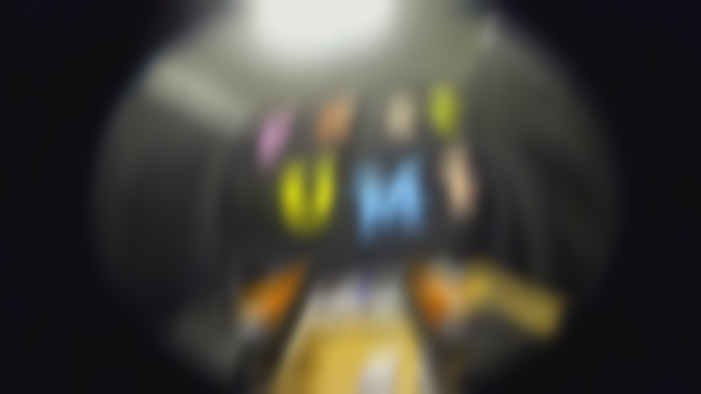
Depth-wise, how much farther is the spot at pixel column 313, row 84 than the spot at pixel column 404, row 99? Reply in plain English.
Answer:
Relative to the spot at pixel column 404, row 99, the spot at pixel column 313, row 84 is further back by 87.9 cm.
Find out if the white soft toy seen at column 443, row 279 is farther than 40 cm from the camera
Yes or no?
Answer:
Yes.
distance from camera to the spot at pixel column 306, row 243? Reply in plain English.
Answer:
From the lens, the spot at pixel column 306, row 243 is about 92.3 cm away.
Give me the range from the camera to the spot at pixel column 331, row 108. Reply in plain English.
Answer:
Relative to the camera, the spot at pixel column 331, row 108 sits at a depth of 101.3 cm.
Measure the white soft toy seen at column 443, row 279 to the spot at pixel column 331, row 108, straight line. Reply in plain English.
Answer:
The Euclidean distance from the white soft toy seen at column 443, row 279 to the spot at pixel column 331, row 108 measures 121.5 cm.
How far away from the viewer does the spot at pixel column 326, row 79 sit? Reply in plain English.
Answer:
The distance between the camera and the spot at pixel column 326, row 79 comes out to 173.8 cm.
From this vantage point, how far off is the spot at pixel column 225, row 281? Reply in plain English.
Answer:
The spot at pixel column 225, row 281 sits 84.9 cm from the camera.
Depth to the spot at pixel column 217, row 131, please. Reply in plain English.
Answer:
The distance from the camera to the spot at pixel column 217, row 131 is 96.3 cm.
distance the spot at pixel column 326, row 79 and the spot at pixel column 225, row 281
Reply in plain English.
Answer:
The distance from the spot at pixel column 326, row 79 to the spot at pixel column 225, row 281 is 262.8 cm.
